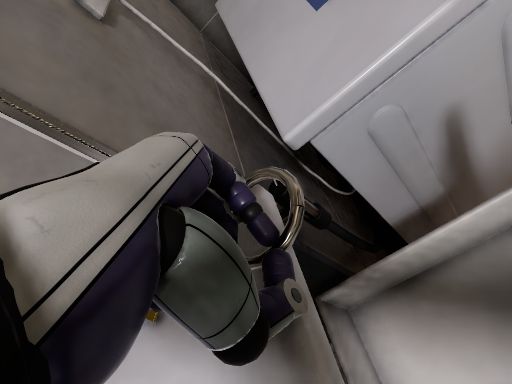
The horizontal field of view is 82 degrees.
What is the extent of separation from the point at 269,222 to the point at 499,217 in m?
0.311

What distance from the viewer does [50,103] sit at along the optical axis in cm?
21.1

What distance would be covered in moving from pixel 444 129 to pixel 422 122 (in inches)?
1.79

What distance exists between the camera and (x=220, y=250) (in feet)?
0.283

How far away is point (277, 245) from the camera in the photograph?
0.159 meters

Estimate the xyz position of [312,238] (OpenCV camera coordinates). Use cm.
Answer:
(9.4, 7.8, 49.2)

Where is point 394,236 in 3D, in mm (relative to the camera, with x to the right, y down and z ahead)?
(492, 158, 1048)

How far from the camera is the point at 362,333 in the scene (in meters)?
0.404

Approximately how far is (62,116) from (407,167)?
429 millimetres

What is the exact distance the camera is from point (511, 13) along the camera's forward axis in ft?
0.992

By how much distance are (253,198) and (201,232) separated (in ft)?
0.270

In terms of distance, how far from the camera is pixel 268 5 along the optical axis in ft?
1.767

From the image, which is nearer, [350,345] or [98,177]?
[98,177]

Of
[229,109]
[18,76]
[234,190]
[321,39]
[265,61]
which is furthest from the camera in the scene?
[229,109]

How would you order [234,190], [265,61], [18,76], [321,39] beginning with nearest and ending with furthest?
[234,190], [18,76], [321,39], [265,61]

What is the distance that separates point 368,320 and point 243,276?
1.257ft

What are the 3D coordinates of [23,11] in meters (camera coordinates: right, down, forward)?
(-0.199, -0.154, 0.252)

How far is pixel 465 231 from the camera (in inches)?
13.06

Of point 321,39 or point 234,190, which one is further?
point 321,39

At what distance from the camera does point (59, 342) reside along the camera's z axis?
0.050 meters

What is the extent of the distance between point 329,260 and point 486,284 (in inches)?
7.04

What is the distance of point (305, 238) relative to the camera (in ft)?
1.522

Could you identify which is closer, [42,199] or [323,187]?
[42,199]
